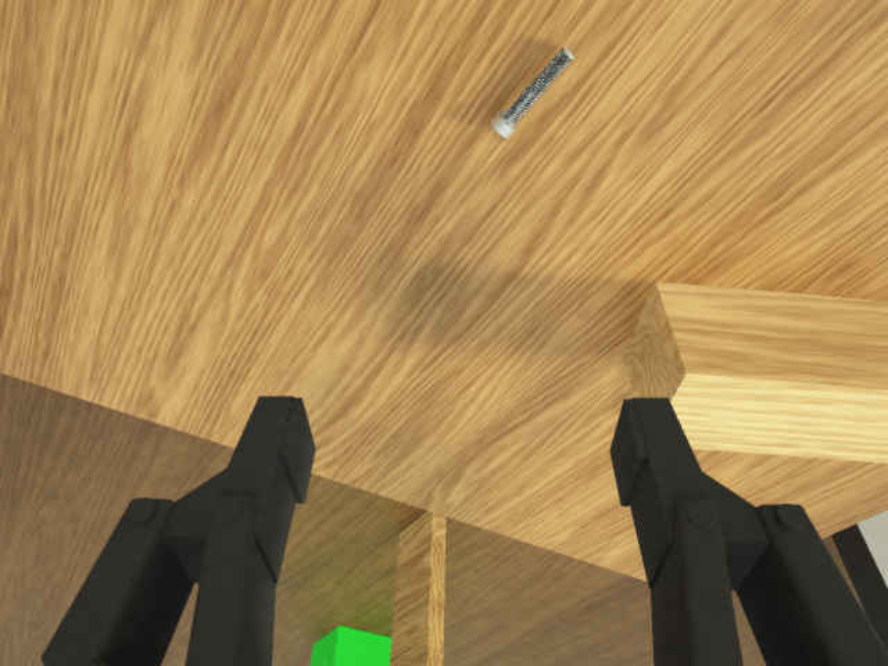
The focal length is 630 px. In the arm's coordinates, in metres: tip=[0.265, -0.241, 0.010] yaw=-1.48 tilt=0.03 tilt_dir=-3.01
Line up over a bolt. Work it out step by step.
Bolt: pixel (532, 93)
Where the gripper would land: (461, 166)
Error right in the picture ≈ 0.021 m
Error up in the picture ≈ 0.027 m
Picture right, in the arm's axes = (cos(yaw), sin(yaw)) = (cos(-1.48), sin(-1.48)) = (0.091, -0.996)
Picture up, in the arm's axes = (-sin(yaw), cos(yaw)) = (0.996, 0.091)
Move = error right × picture right + error up × picture up = 0.021 × (0.091, -0.996) + 0.027 × (0.996, 0.091) = (0.029, -0.018) m
Goal = tip + move = (0.265, -0.241) + (0.029, -0.018) = (0.294, -0.259) m
Length of the move = √(0.029² + (-0.018)²) = 0.034 m
Already lined up (within 0.02 m)? 0.034 ≥ 0.02, so no
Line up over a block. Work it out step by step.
Block: pixel (766, 369)
Where the gripper would land: (461, 166)
Error right in the picture ≈ 0.105 m
Error up in the picture ≈ -0.054 m
Picture right, in the arm's axes = (cos(yaw), sin(yaw)) = (cos(-1.48), sin(-1.48)) = (0.091, -0.996)
Picture up, in the arm's axes = (-sin(yaw), cos(yaw)) = (0.996, 0.091)
Move = error right × picture right + error up × picture up = 0.105 × (0.091, -0.996) + (-0.054) × (0.996, 0.091) = (-0.044, -0.109) m
Goal = tip + move = (0.265, -0.241) + (-0.044, -0.109) = (0.221, -0.350) m
Length of the move = √((-0.044)² + (-0.109)²) = 0.118 m
Already lined up (within 0.02 m)? 0.118 ≥ 0.02, so no
